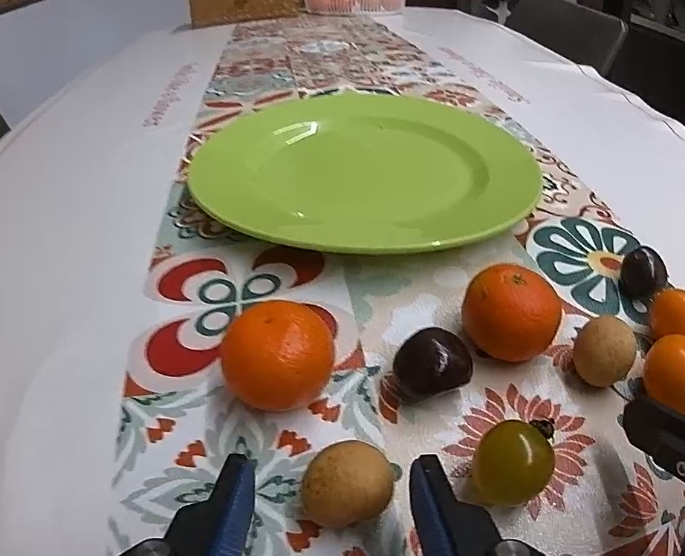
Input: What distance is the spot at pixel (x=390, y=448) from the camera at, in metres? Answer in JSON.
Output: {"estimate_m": 0.148}
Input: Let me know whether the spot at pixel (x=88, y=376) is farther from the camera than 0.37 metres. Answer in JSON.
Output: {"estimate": false}
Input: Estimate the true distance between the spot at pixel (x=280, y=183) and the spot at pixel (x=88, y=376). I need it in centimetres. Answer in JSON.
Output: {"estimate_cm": 16.0}
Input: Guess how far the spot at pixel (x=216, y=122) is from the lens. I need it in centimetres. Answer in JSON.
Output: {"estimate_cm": 38.9}
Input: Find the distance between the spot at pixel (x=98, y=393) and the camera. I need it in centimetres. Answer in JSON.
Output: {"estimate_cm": 16.6}
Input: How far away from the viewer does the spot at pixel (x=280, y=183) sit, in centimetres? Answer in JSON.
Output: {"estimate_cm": 27.6}
